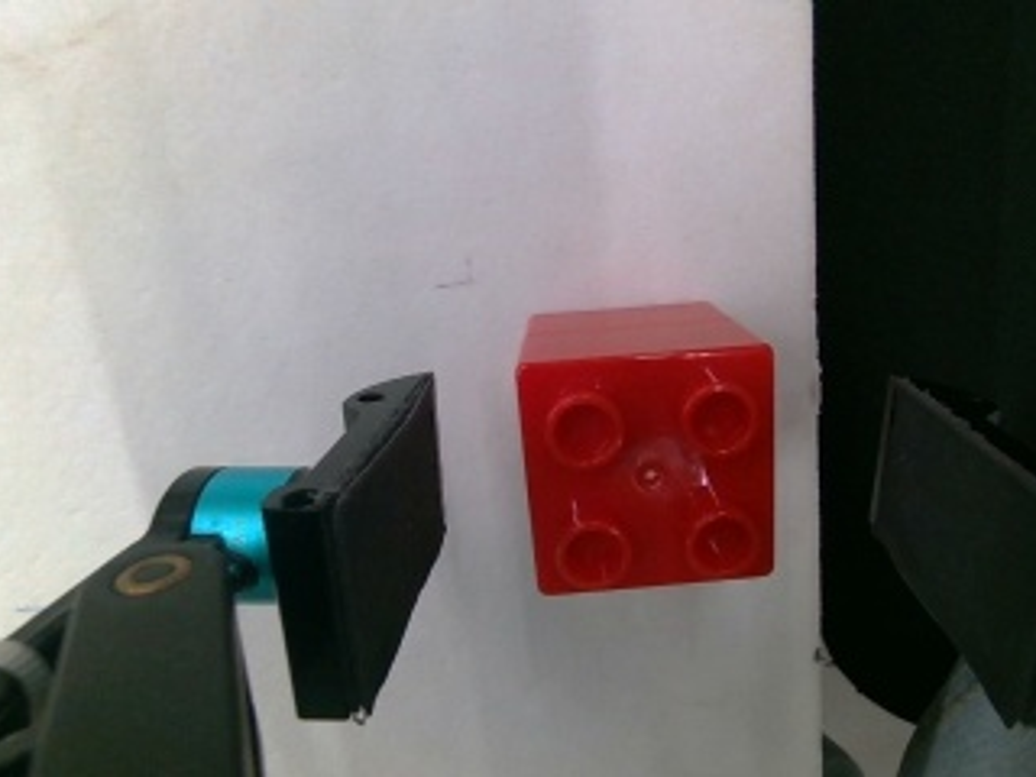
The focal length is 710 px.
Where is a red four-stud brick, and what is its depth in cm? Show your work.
Position in the image: (649, 448)
Edges: (524, 456), (773, 438)
Size in the image = √((773 - 524)² + (456 - 438)²) = 250 px
Physical size ≈ 3.0 cm
Depth = focal length × physical size / size in the image = 710 × 3.0 / 250 = 8.5 cm
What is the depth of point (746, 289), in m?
0.122
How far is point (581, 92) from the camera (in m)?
0.114
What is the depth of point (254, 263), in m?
0.120
